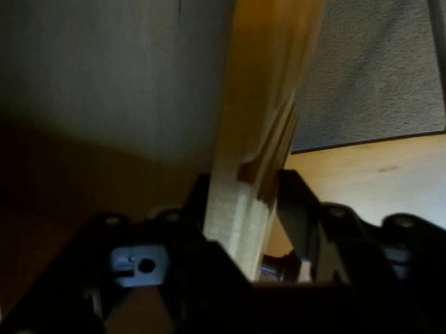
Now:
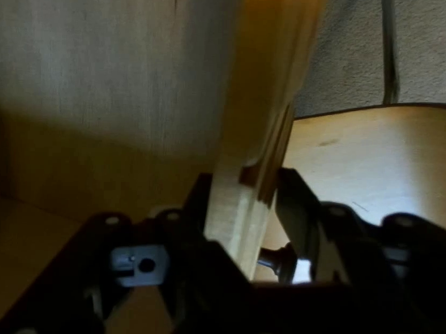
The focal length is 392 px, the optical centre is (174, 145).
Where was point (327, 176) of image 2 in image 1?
[386, 203]
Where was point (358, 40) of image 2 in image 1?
[396, 62]
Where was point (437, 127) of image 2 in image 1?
out of view
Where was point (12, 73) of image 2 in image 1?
[92, 100]
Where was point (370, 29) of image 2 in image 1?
[410, 50]
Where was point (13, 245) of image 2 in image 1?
hidden
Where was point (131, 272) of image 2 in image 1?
on the gripper
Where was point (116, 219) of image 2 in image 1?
on the gripper
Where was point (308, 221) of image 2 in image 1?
on the gripper
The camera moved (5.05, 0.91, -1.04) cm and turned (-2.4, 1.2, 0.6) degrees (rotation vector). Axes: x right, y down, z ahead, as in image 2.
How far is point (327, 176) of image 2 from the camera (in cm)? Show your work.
Match in image 1: (386, 203)
Lens distortion: small
Without the rotation = (386, 203) rotated by (2.4, -1.2, -0.6) degrees = (375, 184)
Disparity in x = 375 - 327 = 48 px
Pixels from centre = 375 - 174 = 201 px
Depth = (focal length * move right - pixels from centre * move ahead) / disparity = (392 * 5.05 - 201 * (-1.04)) / 48 = (1979.6 - (-209.04)) / 48 = 2188.64 / 48 = 45.6 cm
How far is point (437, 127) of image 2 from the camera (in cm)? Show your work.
Match in image 1: out of view, so can't triangulate
Depth: about 38.5 cm
